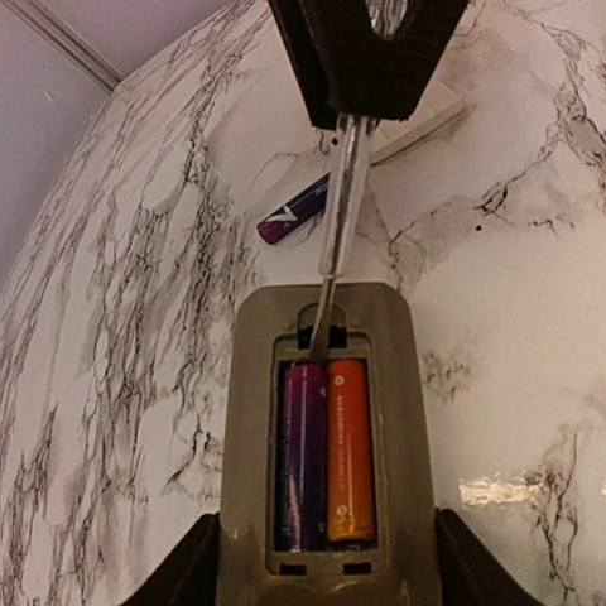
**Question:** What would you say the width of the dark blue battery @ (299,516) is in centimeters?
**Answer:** roughly 1.0 centimetres

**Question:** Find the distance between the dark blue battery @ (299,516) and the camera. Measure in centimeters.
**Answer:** Maybe 8.2 centimetres.

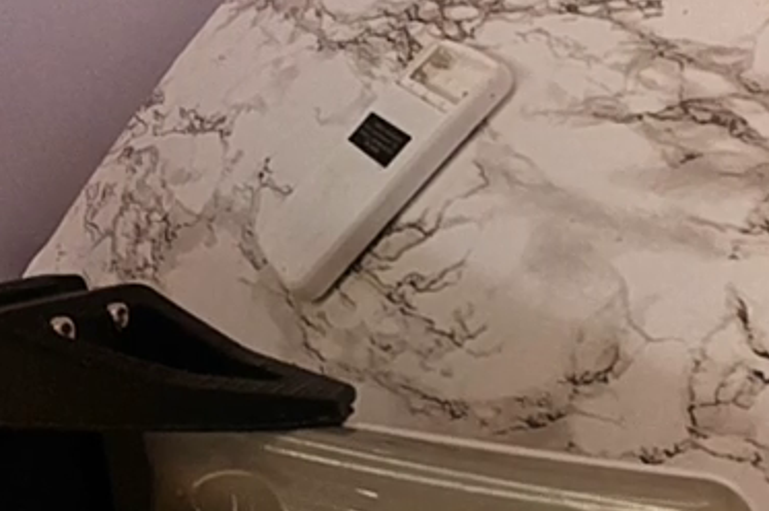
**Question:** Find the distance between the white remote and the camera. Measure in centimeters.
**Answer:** Maybe 29.5 centimetres.

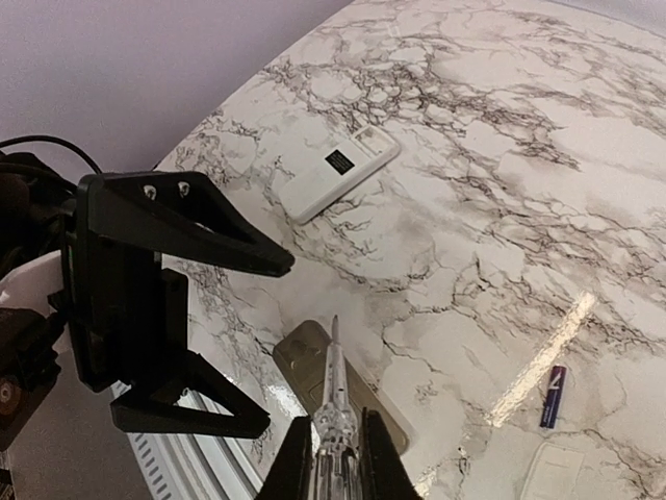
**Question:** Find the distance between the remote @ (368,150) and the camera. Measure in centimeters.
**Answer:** Maybe 35.9 centimetres.

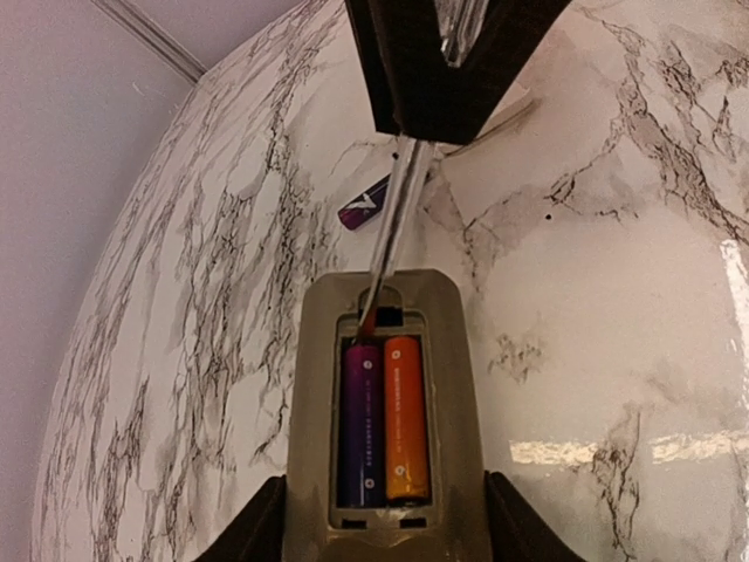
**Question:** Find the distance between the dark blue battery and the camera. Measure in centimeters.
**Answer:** Maybe 9.7 centimetres.

